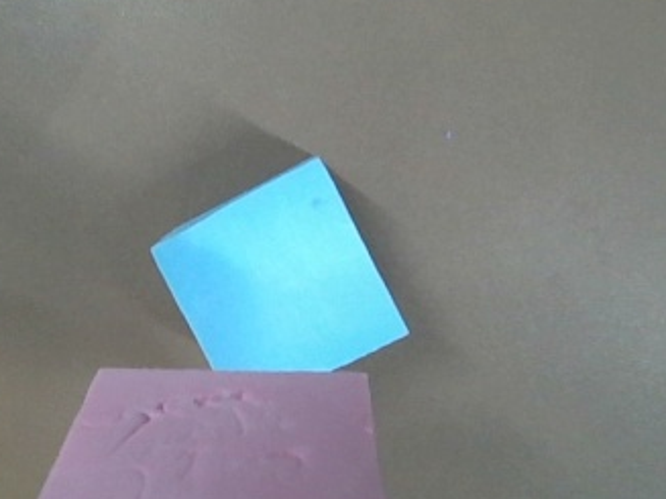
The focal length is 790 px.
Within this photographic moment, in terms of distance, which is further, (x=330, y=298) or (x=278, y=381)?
(x=330, y=298)

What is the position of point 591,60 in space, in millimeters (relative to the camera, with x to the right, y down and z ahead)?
(92, -68, 294)

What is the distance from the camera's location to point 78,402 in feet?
0.99

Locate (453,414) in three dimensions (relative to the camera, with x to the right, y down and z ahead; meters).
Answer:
(0.046, 0.064, 0.308)

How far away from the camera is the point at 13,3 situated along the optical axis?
28.3 cm

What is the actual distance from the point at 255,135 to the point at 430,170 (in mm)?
66

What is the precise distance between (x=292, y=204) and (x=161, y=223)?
7.7cm

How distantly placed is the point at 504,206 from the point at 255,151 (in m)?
0.09

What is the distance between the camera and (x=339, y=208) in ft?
0.79

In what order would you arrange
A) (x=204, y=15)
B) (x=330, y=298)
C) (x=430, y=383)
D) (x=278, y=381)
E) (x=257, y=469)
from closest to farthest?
(x=257, y=469) < (x=278, y=381) < (x=330, y=298) < (x=204, y=15) < (x=430, y=383)

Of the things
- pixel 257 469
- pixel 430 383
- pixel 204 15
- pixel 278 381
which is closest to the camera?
pixel 257 469

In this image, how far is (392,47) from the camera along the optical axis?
290 millimetres

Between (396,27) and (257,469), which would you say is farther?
(396,27)

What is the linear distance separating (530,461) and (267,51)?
186 mm

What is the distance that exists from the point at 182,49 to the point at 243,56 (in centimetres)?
2.3

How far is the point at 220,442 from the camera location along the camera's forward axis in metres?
0.14

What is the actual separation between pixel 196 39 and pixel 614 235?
0.17 m

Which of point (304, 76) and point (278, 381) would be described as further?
point (304, 76)

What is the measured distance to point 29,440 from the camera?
0.30 meters

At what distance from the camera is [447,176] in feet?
0.97

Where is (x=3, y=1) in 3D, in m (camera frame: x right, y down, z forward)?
(-0.121, -0.091, 0.282)

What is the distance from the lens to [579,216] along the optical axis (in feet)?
0.99

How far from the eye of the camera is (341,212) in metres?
0.24
